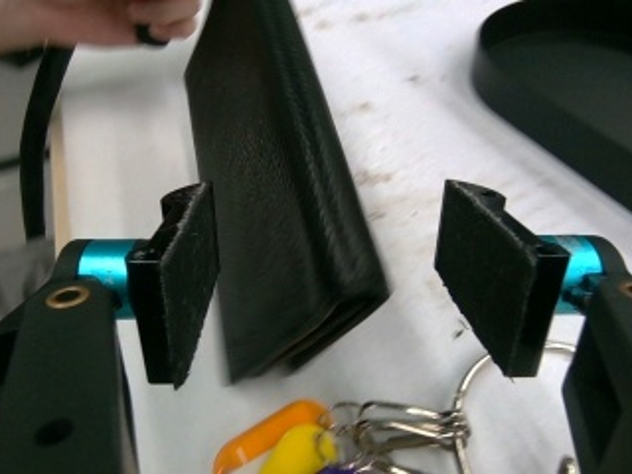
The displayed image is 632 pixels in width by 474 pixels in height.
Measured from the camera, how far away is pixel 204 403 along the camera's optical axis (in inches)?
6.86

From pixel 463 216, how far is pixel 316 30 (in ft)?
1.145

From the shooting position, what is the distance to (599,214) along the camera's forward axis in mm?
229

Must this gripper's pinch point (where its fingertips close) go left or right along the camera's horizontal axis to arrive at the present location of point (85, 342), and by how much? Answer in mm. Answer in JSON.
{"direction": "left", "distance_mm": 36}

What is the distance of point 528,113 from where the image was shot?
26.3 cm

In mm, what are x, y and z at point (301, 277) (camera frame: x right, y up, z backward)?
(-5, -13, -140)

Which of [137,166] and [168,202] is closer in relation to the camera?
[168,202]

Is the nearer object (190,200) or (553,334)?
(190,200)

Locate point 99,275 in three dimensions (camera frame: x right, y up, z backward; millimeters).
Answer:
(-41, -7, -79)

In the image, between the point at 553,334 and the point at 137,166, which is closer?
the point at 553,334

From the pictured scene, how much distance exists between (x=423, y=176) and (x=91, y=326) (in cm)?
22.2

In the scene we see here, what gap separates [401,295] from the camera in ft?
0.667

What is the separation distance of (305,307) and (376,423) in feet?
0.196

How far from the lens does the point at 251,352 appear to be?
16.2cm

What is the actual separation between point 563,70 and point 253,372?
311 millimetres

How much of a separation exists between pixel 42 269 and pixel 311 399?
0.256 m

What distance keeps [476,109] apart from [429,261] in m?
0.138

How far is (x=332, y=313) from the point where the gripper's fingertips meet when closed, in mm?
24

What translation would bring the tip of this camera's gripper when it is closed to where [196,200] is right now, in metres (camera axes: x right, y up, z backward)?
(-0.030, 0.015, 0.017)

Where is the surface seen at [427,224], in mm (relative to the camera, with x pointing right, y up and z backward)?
(59, 7, -232)

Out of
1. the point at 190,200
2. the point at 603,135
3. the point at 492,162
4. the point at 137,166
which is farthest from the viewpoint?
the point at 137,166

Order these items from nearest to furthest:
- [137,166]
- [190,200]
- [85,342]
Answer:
[85,342], [190,200], [137,166]

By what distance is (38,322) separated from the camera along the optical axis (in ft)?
0.204

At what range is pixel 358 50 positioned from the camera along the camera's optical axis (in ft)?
1.195

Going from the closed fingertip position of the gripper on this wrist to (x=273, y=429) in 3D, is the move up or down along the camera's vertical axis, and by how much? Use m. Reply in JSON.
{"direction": "down", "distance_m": 0.065}

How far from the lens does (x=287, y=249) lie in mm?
149

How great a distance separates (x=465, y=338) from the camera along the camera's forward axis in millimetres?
187
